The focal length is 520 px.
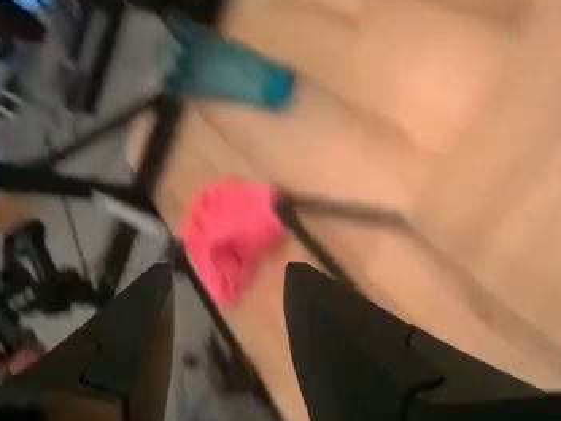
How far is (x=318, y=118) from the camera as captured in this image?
607 mm

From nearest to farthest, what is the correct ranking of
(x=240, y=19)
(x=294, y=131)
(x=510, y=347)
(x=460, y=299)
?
1. (x=510, y=347)
2. (x=460, y=299)
3. (x=294, y=131)
4. (x=240, y=19)

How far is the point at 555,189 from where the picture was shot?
0.356 m

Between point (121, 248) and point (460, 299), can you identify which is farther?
point (121, 248)

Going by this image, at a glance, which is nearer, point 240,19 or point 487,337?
point 487,337

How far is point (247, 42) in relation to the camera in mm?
748

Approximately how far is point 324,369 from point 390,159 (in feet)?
1.473

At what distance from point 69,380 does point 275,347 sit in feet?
1.895

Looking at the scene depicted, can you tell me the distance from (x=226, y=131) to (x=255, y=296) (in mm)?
255

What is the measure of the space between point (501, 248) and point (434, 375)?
33.6 centimetres

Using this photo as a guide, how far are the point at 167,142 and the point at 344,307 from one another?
87.2cm

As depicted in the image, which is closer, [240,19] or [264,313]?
[264,313]

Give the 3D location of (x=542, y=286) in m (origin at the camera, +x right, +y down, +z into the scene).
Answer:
(0.160, 0.047, 0.354)

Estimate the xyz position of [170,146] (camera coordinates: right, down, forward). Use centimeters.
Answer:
(-19.9, -11.5, 90.5)

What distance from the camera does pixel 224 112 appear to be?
776 mm

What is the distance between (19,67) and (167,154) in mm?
3075

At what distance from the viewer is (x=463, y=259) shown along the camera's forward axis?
397 mm

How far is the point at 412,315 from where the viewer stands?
18.87 inches

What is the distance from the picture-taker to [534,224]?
36.3 centimetres

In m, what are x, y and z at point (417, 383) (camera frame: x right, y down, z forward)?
(0.016, 0.020, 0.065)

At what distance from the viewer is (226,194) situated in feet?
2.291

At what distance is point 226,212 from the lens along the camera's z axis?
0.682 meters

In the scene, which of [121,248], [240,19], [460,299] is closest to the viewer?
[460,299]
